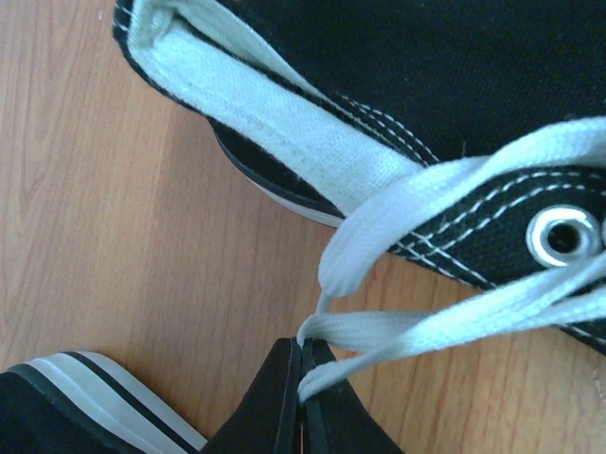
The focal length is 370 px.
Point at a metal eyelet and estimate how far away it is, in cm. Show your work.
Position in the image: (562, 232)
Edge pixels: (528, 245), (598, 223)
Span in pixels = √((598 − 528)² + (245 − 223)²) = 73 px
Actual span ≈ 1.2 cm
Depth = focal length × actual span ÷ span in pixels = 370 × 1.2 ÷ 73 = 6.1 cm
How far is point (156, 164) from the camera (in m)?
0.16
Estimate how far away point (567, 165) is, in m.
0.06
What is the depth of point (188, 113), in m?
0.15
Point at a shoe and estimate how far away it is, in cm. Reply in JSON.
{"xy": [72, 401], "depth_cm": 11.6}
